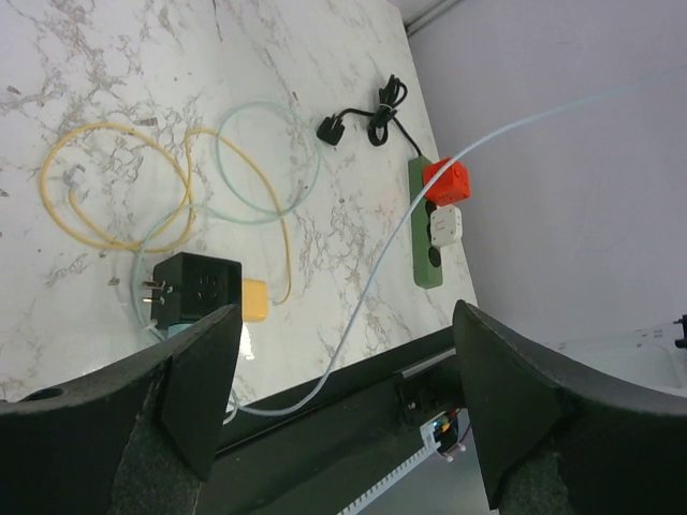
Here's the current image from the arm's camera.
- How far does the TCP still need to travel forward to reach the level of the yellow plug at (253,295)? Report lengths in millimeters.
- Projected onto the approach axis, the distance from the fingertips to the yellow plug at (253,295) comes to 158 mm.
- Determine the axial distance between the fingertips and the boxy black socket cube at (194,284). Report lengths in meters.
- Along the tool axis, the boxy black socket cube at (194,284) sits beyond the tool tip by 0.13 m.
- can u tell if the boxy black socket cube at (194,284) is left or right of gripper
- To line up with the boxy black socket cube at (194,284), the gripper must shift left.
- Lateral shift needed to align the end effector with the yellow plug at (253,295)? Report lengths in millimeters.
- The left-right offset of the yellow plug at (253,295) with respect to the end effector is 93 mm left.
